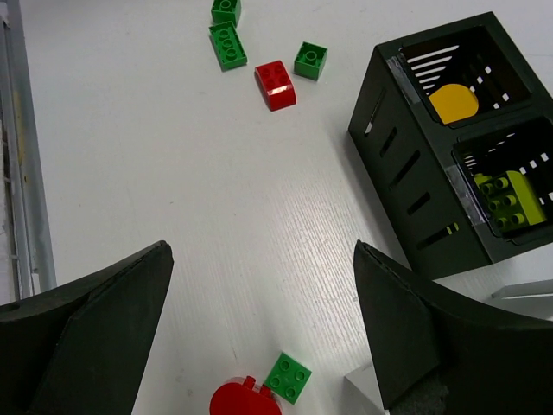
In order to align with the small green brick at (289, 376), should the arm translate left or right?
right
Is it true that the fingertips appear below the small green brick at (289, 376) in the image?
no
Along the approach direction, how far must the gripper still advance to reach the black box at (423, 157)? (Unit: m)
0.113
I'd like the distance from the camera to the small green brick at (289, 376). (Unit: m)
0.299
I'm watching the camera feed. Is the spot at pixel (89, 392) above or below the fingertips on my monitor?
below
